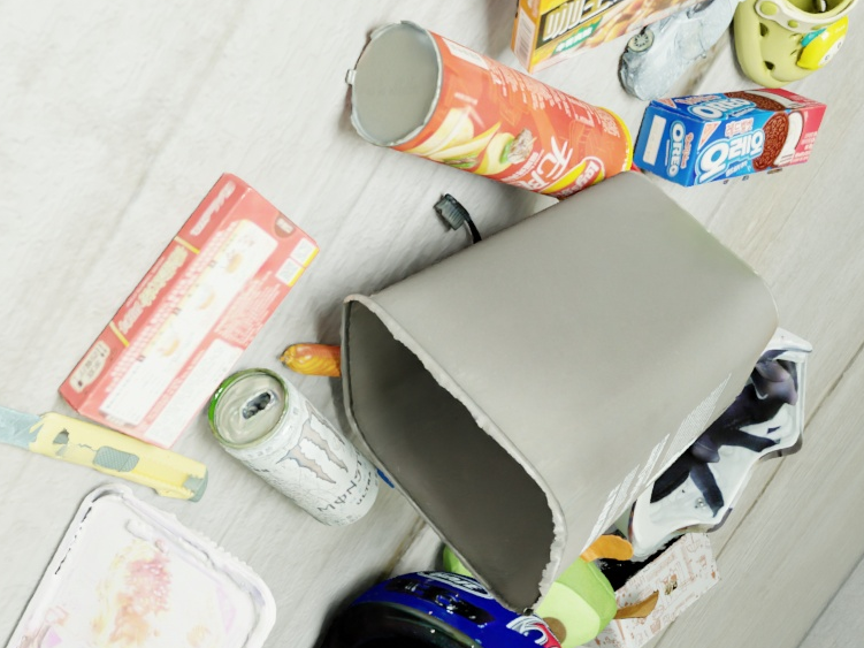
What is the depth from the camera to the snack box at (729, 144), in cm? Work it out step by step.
Edge pixels: (635, 146), (819, 128)
Physical size parallel to the image plane ≈ 15.7 cm
Apparent size = √((819 - 635)² + (146 - 128)²) = 185 px
Focal length ≈ 1060 px
Distance from the camera = focal length × physical size / apparent size = 1060 × 15.7 / 185 = 90.0 cm
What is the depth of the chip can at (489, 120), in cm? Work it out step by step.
Edge pixels: (360, 53), (629, 170)
Physical size parallel to the image plane ≈ 18.3 cm
Apparent size = √((629 - 360)² + (170 - 53)²) = 293 px
Distance from the camera = focal length × physical size / apparent size = 1060 × 18.3 / 293 = 66.2 cm
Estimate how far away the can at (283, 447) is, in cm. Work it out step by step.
Edge pixels: (224, 381), (361, 518)
Physical size parallel to the image plane ≈ 12.9 cm
Apparent size = √((361 - 224)² + (518 - 381)²) = 194 px
Distance from the camera = focal length × physical size / apparent size = 1060 × 12.9 / 194 = 70.5 cm
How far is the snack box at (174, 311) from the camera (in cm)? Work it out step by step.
Edge pixels: (273, 206), (105, 426)
Physical size parallel to the image plane ≈ 15.6 cm
Apparent size = √((273 - 105)² + (426 - 206)²) = 277 px
Distance from the camera = focal length × physical size / apparent size = 1060 × 15.6 / 277 = 59.7 cm
